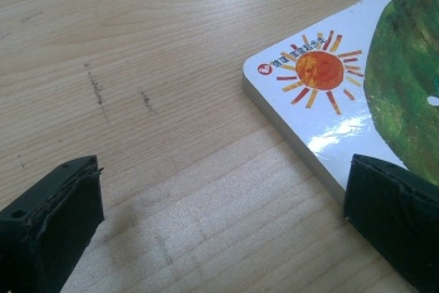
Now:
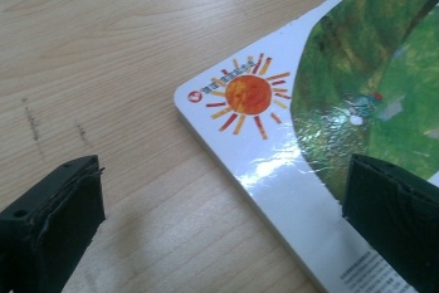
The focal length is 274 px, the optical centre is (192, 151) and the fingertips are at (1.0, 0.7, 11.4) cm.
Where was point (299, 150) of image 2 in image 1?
[374, 126]
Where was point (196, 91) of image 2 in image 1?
[266, 64]
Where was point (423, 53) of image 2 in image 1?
out of view
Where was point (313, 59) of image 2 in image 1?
[387, 39]
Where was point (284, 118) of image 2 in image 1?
[358, 95]
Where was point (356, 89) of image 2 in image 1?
[434, 70]
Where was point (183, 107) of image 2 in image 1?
[253, 79]
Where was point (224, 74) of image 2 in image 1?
[294, 49]
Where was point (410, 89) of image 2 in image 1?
out of view
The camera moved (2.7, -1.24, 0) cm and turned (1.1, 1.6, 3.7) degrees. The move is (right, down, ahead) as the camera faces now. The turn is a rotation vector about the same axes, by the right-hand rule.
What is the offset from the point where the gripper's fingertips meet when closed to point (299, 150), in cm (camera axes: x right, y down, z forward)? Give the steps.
Match in image 1: (374, 126)
Lens distortion: small
Corrected for the turn = (374, 126) rotated by (-1.1, -1.6, -3.7) degrees = (361, 120)
Shift in x = 361 - 299 = 62 px
Pixels from centre = 361 - 192 = 169 px
Depth = (focal length * move right - pixels from centre * move ahead) / shift = (274 * 2.7 - 169 * 0) / 62 = (739.8 - 0) / 62 = 739.8 / 62 = 11.9 cm
Right of the camera = (x - centre x) * depth / focal length = (299 - 192) * 11.9 / 274 = 4.6 cm
Down from the camera = (y - centre y) * depth / focal length = (150 - 151) * 11.9 / 274 = 0.0 cm
From the fingertips = (right, down, depth) - fingertips = (4.6, 0.0, 11.9) - (1.0, 0.7, 11.4) = (3.6, -0.7, 0.5) cm
Between the fingers? maybe
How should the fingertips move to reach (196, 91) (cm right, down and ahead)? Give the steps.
Match in image 1: (266, 64)
Lens distortion: small
Corrected for the turn = (266, 64) rotated by (-1.1, -1.6, -3.7) degrees = (252, 66)
Shift in x = 252 - 196 = 56 px
Pixels from centre = 252 - 192 = 60 px
Depth = (focal length * move right - pixels from centre * move ahead) / shift = (274 * 2.7 - 60 * 0) / 56 = (739.8 - 0) / 56 = 739.8 / 56 = 13.2 cm
Right of the camera = (x - centre x) * depth / focal length = (196 - 192) * 13.2 / 274 = 0.2 cm
Down from the camera = (y - centre y) * depth / focal length = (91 - 151) * 13.2 / 274 = -2.9 cm
From the fingertips = (right, down, depth) - fingertips = (0.2, -2.9, 13.2) - (1.0, 0.7, 11.4) = (-0.8, -3.6, 1.8) cm
Between the fingers? no
